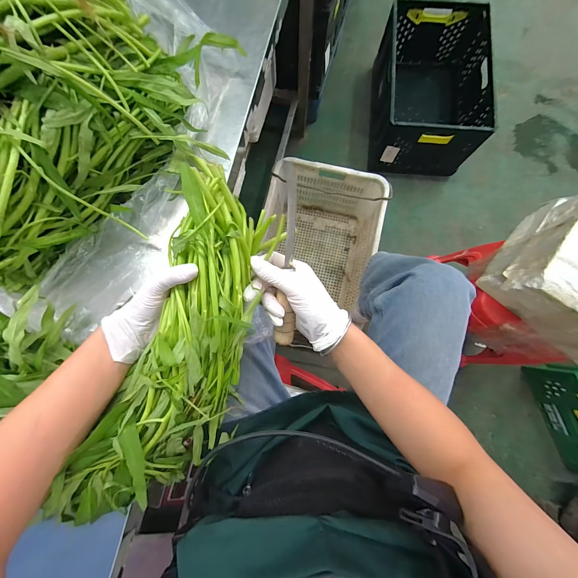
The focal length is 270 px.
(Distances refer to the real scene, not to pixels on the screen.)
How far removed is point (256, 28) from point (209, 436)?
622 mm

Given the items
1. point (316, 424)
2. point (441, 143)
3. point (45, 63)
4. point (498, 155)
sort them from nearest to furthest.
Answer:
1. point (45, 63)
2. point (316, 424)
3. point (441, 143)
4. point (498, 155)

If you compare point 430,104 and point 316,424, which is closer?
point 316,424

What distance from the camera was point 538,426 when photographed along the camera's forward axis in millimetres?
1068

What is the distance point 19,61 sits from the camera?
9.23 inches

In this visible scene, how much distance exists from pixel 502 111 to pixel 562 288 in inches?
51.78

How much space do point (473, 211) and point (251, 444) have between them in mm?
1392

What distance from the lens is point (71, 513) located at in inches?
10.63

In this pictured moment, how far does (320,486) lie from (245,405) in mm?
141

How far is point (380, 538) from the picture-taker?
0.255m

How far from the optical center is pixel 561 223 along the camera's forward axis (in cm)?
56.4

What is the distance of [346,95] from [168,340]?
154.1 cm

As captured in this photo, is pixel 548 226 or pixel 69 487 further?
pixel 548 226

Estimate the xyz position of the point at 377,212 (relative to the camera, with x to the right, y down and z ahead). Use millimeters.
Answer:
(318, -279, 961)

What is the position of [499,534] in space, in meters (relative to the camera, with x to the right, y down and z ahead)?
(0.173, 0.202, 0.226)

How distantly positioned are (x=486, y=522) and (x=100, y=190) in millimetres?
546

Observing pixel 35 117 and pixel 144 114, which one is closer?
pixel 35 117

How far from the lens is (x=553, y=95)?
4.357ft

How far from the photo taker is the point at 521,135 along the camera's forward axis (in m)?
1.314

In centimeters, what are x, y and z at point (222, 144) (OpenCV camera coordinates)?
(-10.2, -22.0, 39.9)

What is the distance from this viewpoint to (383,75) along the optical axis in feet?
3.798

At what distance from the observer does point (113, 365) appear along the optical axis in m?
0.275

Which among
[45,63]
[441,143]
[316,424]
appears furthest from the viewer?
[441,143]
